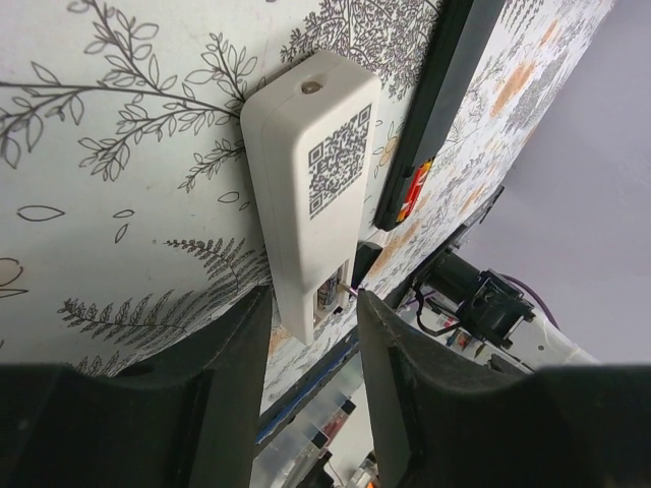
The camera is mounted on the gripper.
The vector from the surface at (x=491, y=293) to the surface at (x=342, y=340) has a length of 244 mm.
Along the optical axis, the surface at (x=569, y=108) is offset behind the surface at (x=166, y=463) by 595 mm.
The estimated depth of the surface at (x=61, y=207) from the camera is 78 mm.
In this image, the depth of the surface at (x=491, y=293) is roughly 536 mm.
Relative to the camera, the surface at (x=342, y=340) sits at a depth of 416 mm.
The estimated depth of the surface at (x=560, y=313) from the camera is 812 mm.
